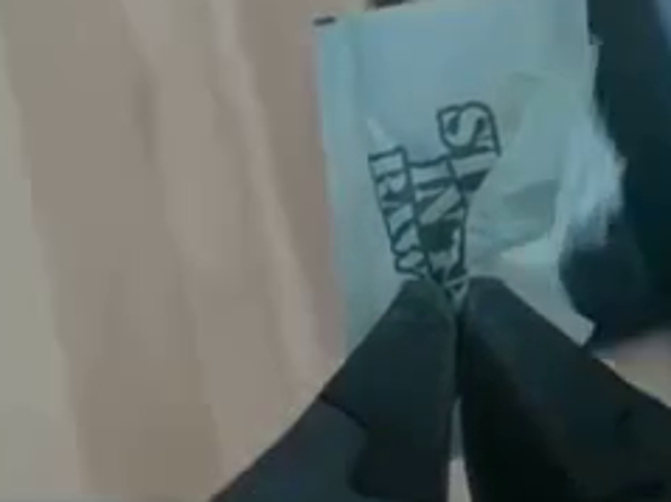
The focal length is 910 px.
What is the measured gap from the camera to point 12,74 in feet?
1.15

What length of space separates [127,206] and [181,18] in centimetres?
8.1

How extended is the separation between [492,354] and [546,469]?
0.02 meters

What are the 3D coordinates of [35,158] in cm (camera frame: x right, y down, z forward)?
(-11.5, -3.6, 34.6)

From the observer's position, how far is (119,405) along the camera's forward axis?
0.34 meters

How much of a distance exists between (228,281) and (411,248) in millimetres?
237

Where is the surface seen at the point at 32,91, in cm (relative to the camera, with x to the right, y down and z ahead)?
(-11.8, -6.2, 35.0)

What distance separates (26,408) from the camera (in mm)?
332

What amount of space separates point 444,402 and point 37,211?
29.3 cm

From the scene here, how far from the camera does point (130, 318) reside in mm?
343

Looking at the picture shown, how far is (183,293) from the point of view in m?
0.35

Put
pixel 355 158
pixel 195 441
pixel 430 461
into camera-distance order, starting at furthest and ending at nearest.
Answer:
1. pixel 195 441
2. pixel 355 158
3. pixel 430 461

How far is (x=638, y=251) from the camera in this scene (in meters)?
0.37

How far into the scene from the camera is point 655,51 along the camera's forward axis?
1.191ft

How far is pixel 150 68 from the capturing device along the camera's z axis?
0.36 metres

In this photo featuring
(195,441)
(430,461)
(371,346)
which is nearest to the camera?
(430,461)

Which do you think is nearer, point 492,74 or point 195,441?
point 492,74

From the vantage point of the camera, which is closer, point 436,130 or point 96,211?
point 436,130

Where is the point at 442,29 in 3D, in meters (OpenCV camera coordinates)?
(0.014, -0.030, 0.122)

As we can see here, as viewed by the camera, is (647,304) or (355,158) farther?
(647,304)

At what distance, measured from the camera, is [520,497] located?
75 millimetres

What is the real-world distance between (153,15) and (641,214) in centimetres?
21.4
